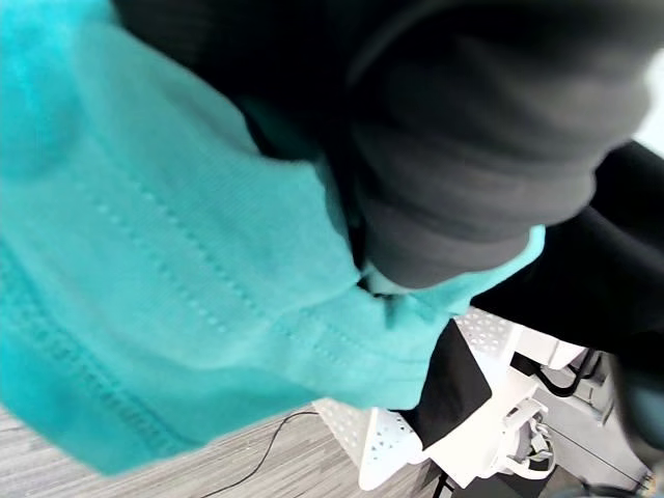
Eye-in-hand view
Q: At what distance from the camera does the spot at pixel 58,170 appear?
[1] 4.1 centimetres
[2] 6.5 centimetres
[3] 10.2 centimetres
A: 2
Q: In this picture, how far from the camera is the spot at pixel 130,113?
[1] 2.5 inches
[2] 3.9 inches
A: 1
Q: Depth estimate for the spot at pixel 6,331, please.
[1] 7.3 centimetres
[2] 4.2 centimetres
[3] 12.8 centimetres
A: 1
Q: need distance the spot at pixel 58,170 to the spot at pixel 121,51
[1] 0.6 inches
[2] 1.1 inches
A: 2
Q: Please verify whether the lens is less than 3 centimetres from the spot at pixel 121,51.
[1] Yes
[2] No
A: 2
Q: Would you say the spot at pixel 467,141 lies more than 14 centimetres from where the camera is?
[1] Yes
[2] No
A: 2
